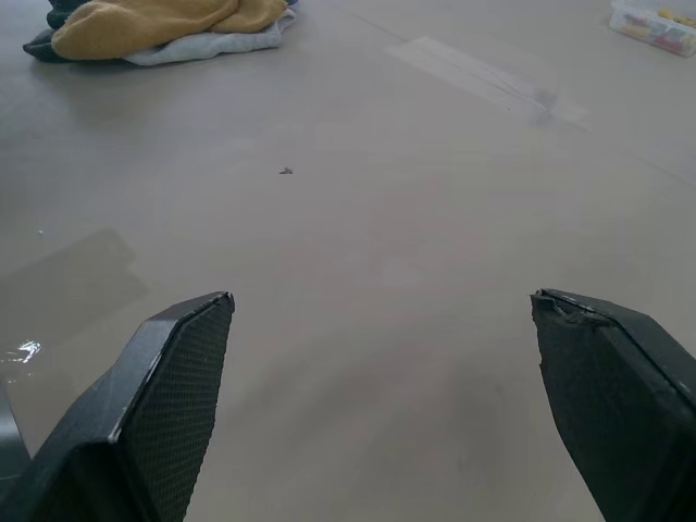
How much farther away does the surface at (674, 34) sit than the surface at (578, 404)? About 34.5 centimeters
Which of these two is further from the camera: the surface at (610, 355), the surface at (452, 88)? The surface at (452, 88)
The surface at (126, 506) or the surface at (686, 56): which one is nearer the camera? The surface at (126, 506)
Less than 4 centimeters between the lens and the surface at (213, 395)? No
